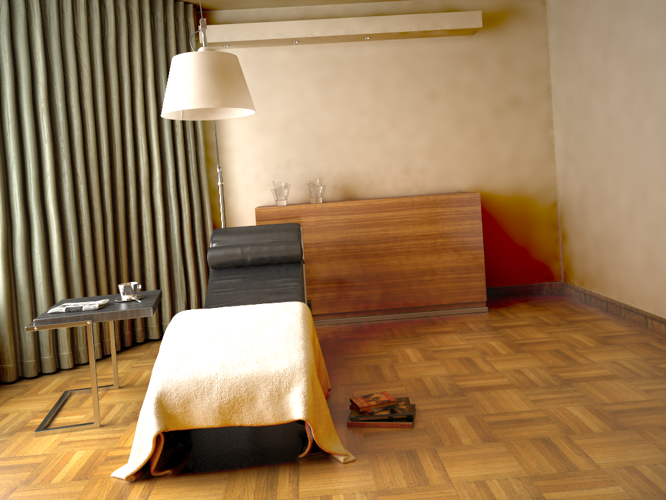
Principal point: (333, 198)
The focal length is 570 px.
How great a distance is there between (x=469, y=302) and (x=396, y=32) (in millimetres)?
2131

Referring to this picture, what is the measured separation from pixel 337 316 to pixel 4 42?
2.80 meters

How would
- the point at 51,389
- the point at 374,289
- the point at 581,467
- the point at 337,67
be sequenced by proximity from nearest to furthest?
1. the point at 581,467
2. the point at 51,389
3. the point at 374,289
4. the point at 337,67

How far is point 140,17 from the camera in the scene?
4068 mm

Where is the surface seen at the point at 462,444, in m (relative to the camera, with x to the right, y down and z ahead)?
(0.50, 0.95, 2.21)

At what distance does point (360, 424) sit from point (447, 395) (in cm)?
51

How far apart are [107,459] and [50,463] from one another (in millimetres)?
230

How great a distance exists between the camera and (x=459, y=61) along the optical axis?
4.69 m

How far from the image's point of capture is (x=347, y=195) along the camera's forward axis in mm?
4666

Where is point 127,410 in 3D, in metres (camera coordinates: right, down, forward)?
(-1.00, 1.04, 2.81)

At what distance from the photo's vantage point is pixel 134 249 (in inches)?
157

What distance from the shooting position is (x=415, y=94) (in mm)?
4675

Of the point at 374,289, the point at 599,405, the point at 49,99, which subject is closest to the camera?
the point at 599,405

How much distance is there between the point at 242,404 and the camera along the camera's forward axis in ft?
6.87

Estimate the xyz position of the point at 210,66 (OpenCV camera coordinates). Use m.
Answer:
(-0.56, -0.60, 2.60)

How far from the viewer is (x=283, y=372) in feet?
7.03

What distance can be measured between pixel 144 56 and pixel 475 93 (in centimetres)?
259

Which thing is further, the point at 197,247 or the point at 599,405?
the point at 197,247

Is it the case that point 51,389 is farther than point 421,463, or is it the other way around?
point 51,389

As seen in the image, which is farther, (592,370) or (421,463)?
(592,370)

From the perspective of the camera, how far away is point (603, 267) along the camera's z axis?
411 centimetres

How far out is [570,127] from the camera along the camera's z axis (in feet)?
14.6

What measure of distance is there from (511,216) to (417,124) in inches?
42.7
